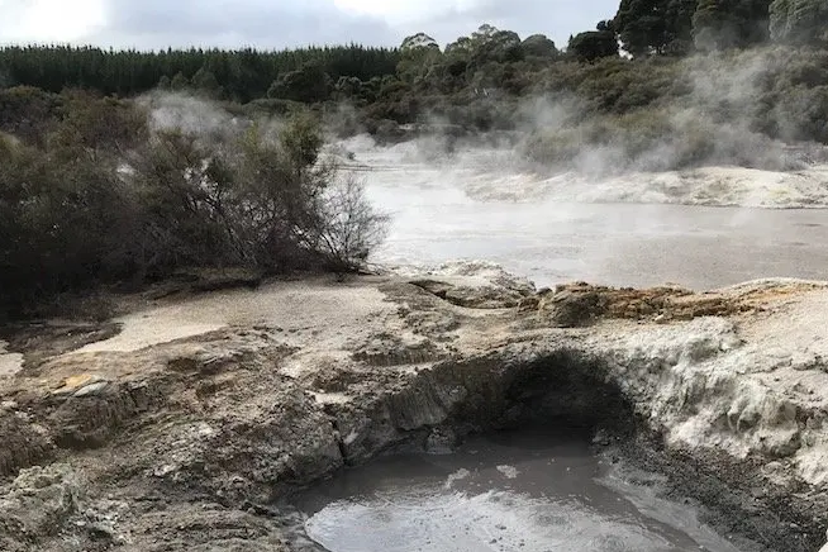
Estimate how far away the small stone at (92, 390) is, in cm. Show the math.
Endpoints: (71, 396), (109, 383)
Real span: about 38.8 cm
Span in pixels = sqrt((109 - 71)^2 + (396 - 383)^2) = 40 px
Focal length: about 860 px
Distance from the camera = focal length * real span / span in pixels = 860 * 38.8 / 40 = 834.2 cm
